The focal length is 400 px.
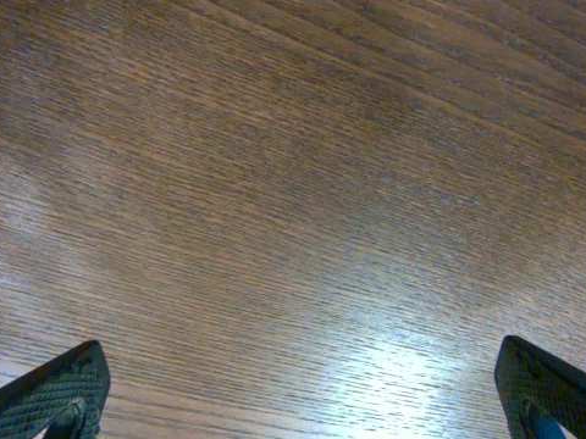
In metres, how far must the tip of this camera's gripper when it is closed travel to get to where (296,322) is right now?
0.057

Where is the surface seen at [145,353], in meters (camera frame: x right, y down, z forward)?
(-0.057, 0.052, 0.156)

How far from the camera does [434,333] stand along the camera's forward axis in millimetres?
154

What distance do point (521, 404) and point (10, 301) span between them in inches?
6.57

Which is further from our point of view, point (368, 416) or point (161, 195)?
point (368, 416)

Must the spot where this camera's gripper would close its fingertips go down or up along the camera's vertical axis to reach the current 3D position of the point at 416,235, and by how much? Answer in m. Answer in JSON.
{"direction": "up", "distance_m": 0.028}

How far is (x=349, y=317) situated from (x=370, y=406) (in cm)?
4.6

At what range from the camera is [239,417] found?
6.58 inches

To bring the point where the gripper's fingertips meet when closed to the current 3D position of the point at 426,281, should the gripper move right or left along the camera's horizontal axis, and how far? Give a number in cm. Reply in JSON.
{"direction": "right", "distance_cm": 4.8}

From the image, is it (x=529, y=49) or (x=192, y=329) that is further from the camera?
(x=192, y=329)

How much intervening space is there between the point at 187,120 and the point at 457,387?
149 millimetres

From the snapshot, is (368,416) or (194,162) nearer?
(194,162)

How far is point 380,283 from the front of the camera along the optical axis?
0.479ft

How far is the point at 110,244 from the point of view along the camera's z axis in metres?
0.140

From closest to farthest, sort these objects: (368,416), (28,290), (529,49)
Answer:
(529,49) < (28,290) < (368,416)

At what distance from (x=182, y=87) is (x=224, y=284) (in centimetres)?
6.9

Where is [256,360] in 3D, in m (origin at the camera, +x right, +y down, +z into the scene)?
(-0.014, 0.056, 0.157)

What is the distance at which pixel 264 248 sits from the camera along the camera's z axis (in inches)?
5.55

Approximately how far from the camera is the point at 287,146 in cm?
12.9

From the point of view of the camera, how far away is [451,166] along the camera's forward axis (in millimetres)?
131

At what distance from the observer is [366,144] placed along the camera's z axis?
0.128 metres

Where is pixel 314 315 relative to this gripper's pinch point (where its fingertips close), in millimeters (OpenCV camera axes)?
(6, 2, 55)

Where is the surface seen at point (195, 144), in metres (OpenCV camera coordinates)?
(-0.031, -0.024, 0.128)

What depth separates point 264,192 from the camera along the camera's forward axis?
0.134 meters

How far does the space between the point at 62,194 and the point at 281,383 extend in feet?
0.353

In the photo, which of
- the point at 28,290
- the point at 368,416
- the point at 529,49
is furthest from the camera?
the point at 368,416

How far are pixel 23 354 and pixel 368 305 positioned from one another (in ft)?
0.441
